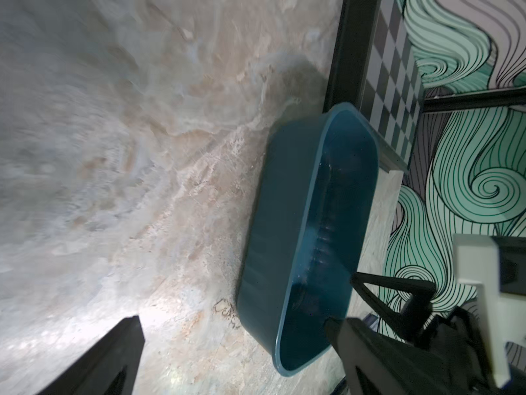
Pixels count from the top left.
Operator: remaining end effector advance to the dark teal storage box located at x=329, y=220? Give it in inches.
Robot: 8.1 inches
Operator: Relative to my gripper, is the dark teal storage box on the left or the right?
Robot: right
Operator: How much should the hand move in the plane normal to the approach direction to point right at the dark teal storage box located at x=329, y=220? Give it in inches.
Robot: right by 5.0 inches, then down by 3.0 inches
